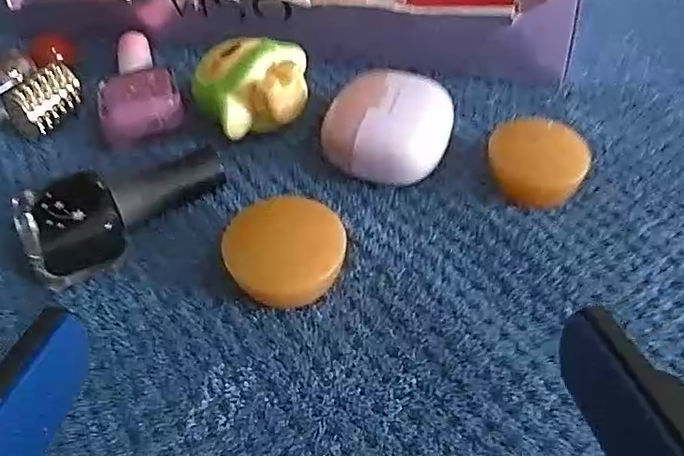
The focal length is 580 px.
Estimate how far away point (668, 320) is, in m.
0.153
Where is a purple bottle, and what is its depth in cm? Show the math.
Pixel: (141, 104)
Opposite edges: (97, 99), (170, 74)
Span in pixels = sqrt((170 - 97)^2 + (99 - 74)^2) = 77 px
Real span ≈ 3.3 cm
Depth = focal length * real span / span in pixels = 580 * 3.3 / 77 = 24.9 cm
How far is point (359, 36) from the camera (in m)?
0.253
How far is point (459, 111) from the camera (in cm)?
23.9
